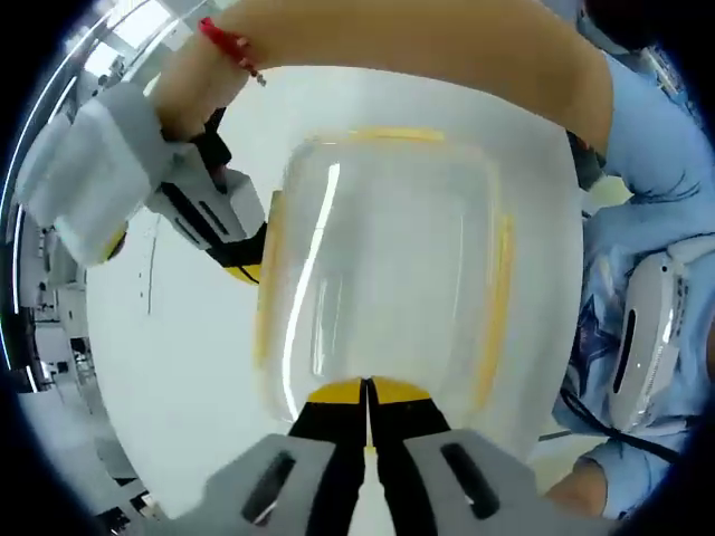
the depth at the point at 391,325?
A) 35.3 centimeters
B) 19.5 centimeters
B
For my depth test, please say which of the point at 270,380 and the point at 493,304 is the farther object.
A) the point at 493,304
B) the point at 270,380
B
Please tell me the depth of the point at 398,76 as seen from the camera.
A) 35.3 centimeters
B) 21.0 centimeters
B
